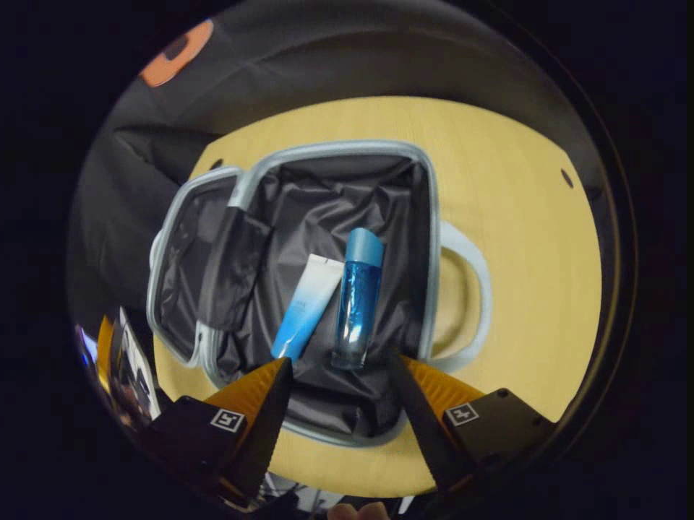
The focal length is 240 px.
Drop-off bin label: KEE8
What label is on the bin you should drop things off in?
KEE8
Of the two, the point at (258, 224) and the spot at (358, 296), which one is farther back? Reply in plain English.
Seen from the camera, of the point at (258, 224) and the spot at (358, 296) the further one is the point at (258, 224).
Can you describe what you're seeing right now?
I see an open case with a dark lining and pale trim on a light wooden surface, holding a blue bottle and a white-and-blue tube, with my gripper's fingers reaching in.
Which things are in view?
An open case, a blue bottle, a white-and-blue tube, a wooden surface and the gripper's two fingers.
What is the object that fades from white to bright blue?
A squeeze tube
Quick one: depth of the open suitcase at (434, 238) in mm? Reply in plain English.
From where the picture was taken, the open suitcase at (434, 238) is about 170 mm away.
